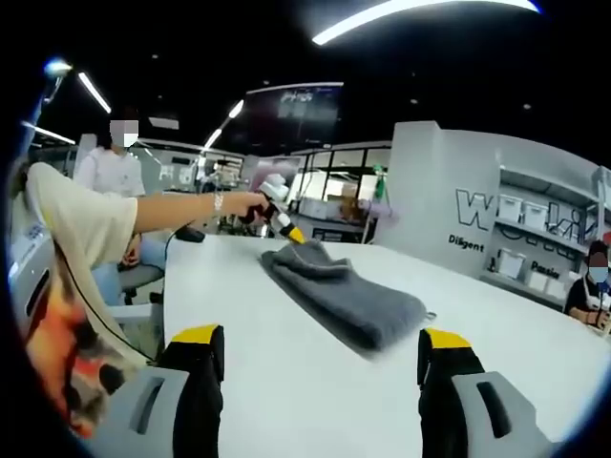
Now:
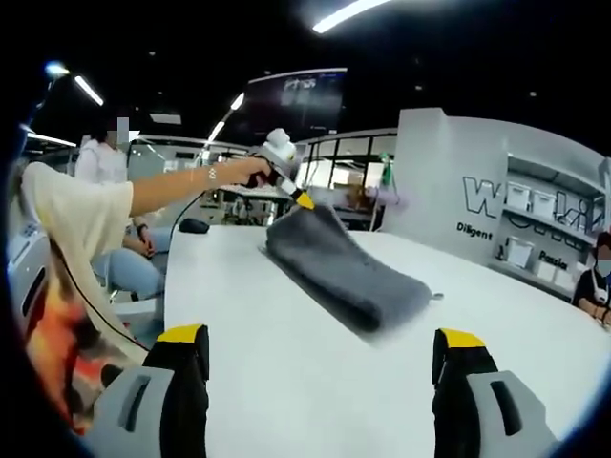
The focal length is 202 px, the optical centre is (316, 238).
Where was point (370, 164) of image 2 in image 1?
[364, 176]
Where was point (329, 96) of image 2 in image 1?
[325, 110]
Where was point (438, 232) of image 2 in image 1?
[430, 244]
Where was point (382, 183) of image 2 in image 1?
[375, 196]
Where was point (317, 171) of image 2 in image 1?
[311, 182]
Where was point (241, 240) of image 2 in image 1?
[237, 252]
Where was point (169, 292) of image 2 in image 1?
[168, 298]
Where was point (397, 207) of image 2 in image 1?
[390, 220]
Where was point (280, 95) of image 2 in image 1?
[277, 107]
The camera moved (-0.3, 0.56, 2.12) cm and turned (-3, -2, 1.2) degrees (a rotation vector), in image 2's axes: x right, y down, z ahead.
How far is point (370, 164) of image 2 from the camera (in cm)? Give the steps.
In image 1: (364, 176)
Lens distortion: small
With the camera's turn undone = (364, 176) rotated by (3, 2, -1.2) degrees = (371, 163)
Parallax in x = 371 − 370 = 1 px, too small to triangulate
Estimated depth ≈ 386.5 cm
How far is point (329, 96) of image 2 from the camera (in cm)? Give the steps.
In image 1: (325, 110)
Lens distortion: too large to triangulate
Estimated depth ≈ 70.2 cm
